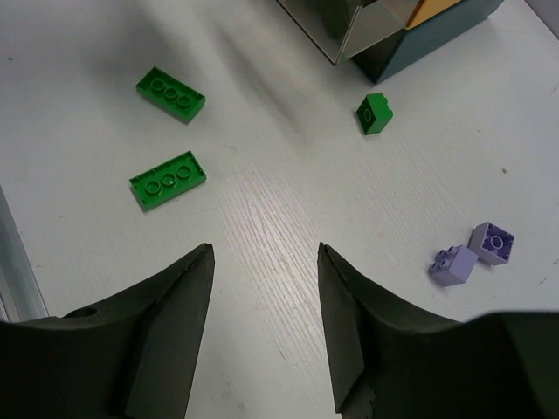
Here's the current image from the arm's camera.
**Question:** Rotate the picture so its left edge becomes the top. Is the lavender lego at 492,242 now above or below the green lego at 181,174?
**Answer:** below

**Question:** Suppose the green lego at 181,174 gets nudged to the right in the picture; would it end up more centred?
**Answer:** yes

